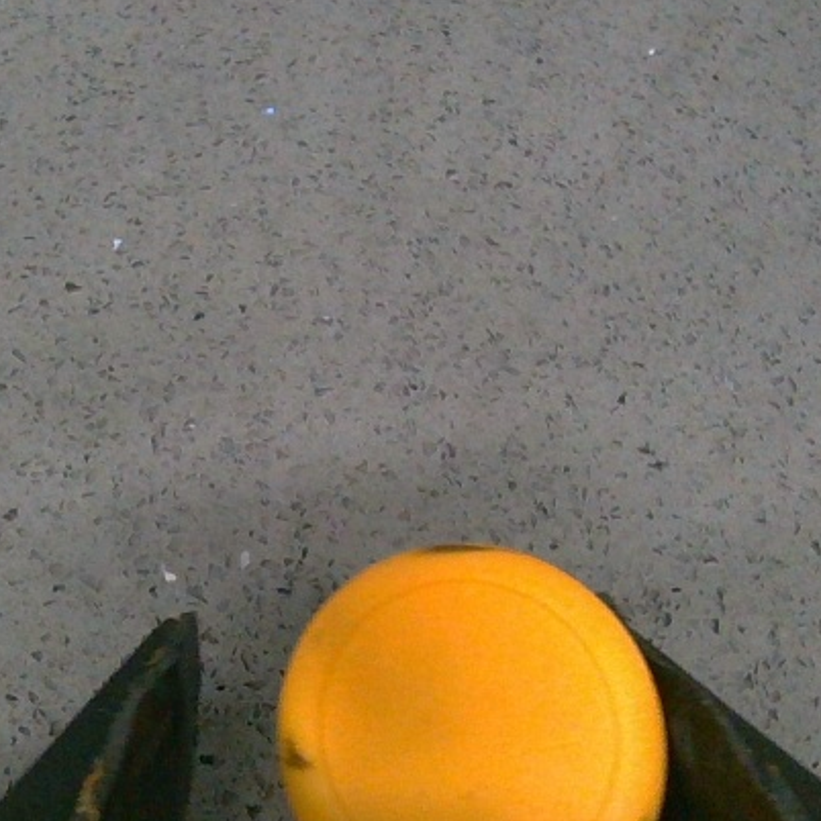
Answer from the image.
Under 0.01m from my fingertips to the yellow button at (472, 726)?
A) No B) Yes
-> A
